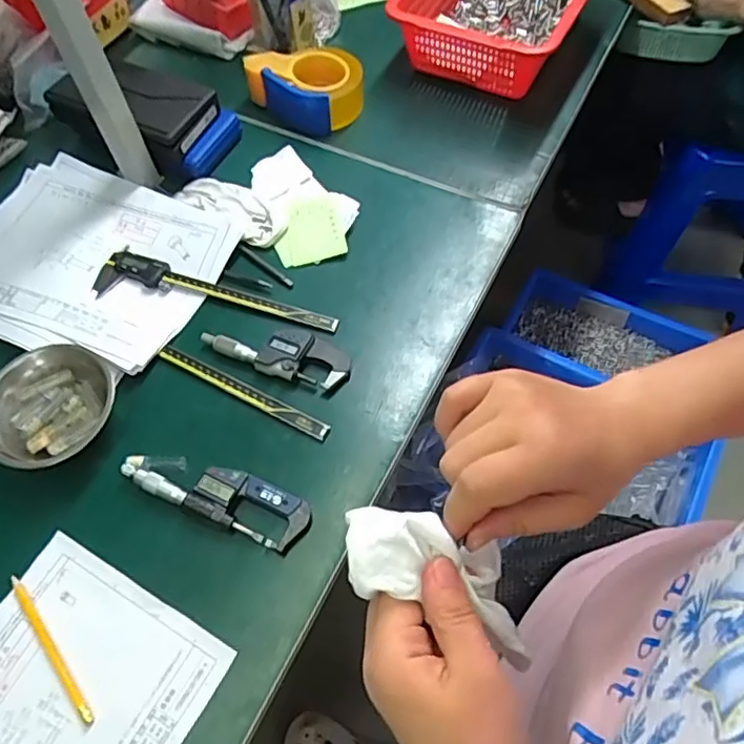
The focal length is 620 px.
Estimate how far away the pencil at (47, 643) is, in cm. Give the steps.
Opposite edges: (12, 577), (92, 725)
True size parallel to the image plane ≈ 14.6 cm
Size in the image = sqrt((92 - 12)^2 + (725 - 577)^2) = 168 px
Depth = focal length * true size / size in the image = 620 * 14.6 / 168 = 53.9 cm
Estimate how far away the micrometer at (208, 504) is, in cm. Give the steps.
Opposite edges: (134, 456), (304, 533)
True size parallel to the image plane ≈ 17.8 cm
Size in the image = sqrt((304 - 134)^2 + (533 - 456)^2) = 187 px
Depth = focal length * true size / size in the image = 620 * 17.8 / 187 = 59.0 cm
